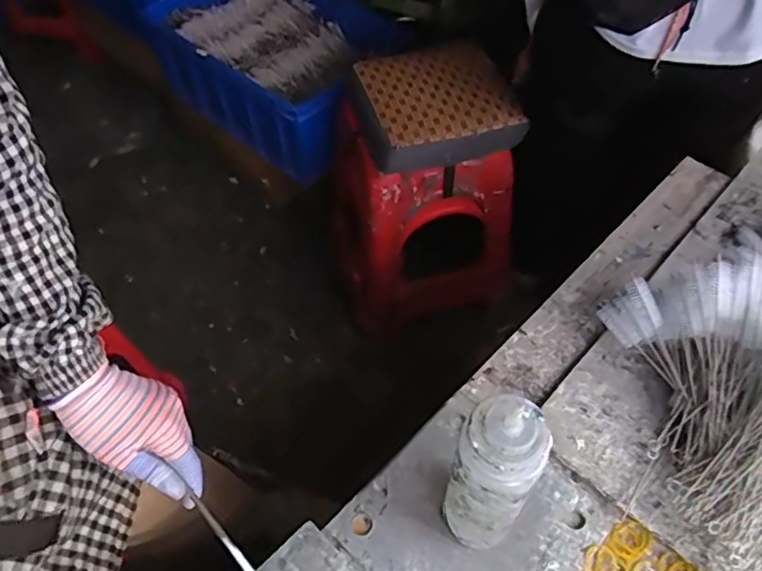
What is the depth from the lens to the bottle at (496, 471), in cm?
47.8
